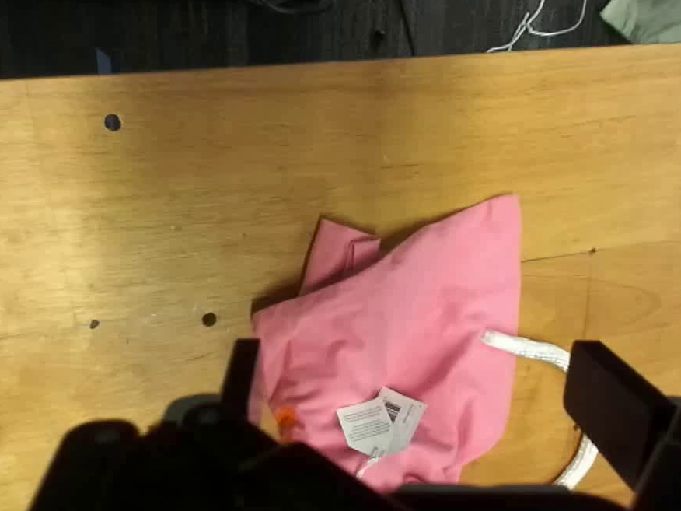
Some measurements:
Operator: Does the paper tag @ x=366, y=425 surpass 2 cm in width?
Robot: Yes
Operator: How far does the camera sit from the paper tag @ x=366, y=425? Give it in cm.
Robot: 37.0 cm
